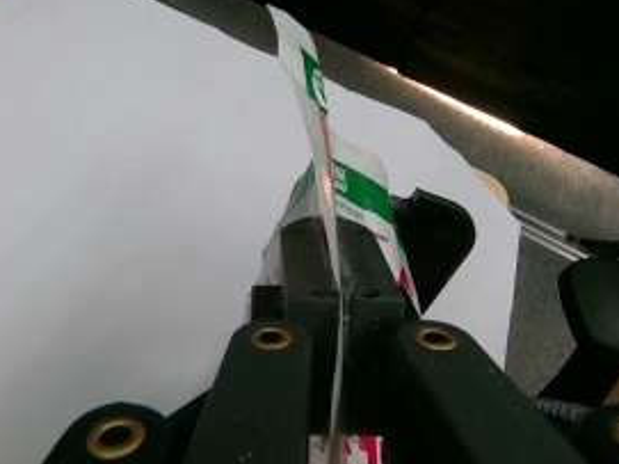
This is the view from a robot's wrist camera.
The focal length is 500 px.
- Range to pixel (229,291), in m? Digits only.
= 0.320
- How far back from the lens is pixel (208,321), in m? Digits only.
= 0.305
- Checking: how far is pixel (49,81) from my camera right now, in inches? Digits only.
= 14.8
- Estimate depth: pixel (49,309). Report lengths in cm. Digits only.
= 28.1
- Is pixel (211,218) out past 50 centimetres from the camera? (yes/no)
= no
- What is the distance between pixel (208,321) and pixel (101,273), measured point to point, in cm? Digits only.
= 7.4
